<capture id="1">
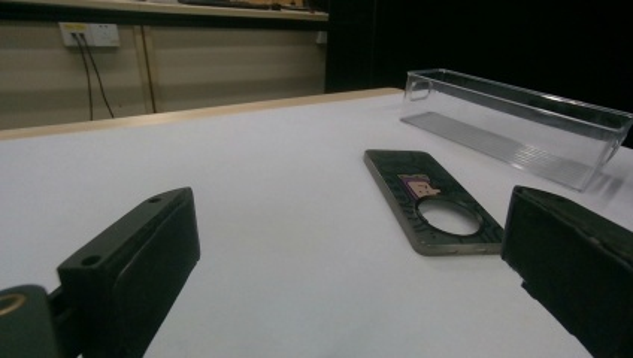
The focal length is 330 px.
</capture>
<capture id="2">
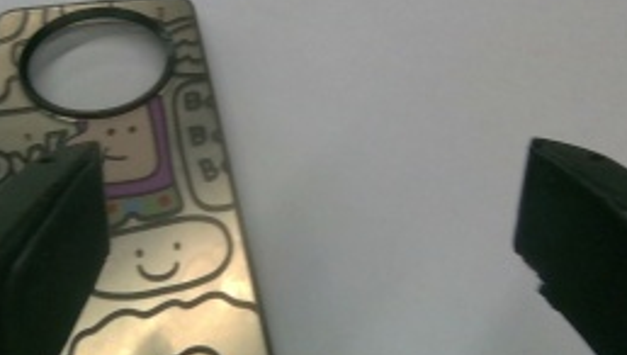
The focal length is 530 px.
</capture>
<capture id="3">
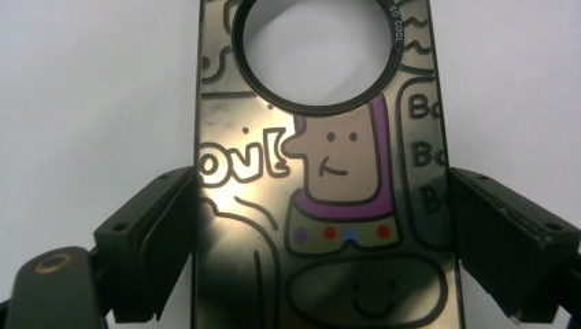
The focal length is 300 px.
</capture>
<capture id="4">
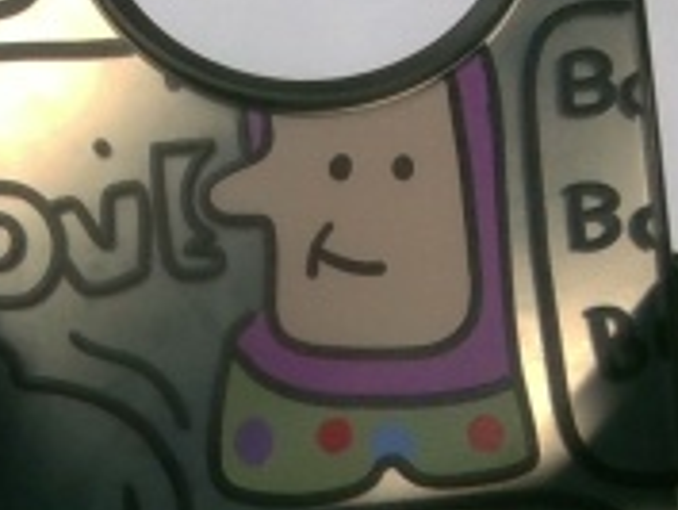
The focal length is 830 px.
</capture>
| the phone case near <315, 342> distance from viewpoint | 81mm |
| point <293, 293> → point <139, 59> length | 29mm |
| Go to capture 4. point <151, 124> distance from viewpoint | 83mm |
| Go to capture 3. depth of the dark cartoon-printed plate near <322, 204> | 81mm |
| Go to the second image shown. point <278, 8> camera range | 232mm |
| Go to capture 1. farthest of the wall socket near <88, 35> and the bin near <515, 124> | the wall socket |
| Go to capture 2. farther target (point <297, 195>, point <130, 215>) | point <297, 195> |
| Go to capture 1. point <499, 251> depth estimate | 244mm |
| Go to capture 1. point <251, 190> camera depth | 294mm |
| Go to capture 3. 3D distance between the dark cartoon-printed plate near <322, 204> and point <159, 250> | 42mm |
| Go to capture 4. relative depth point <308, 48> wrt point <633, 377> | 160mm |
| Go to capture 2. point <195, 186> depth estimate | 164mm |
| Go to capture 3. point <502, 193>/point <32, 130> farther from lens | point <32, 130> |
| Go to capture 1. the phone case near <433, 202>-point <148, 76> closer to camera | the phone case near <433, 202> |
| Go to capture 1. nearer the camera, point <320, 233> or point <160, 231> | point <160, 231> |
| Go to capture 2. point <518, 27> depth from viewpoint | 247mm |
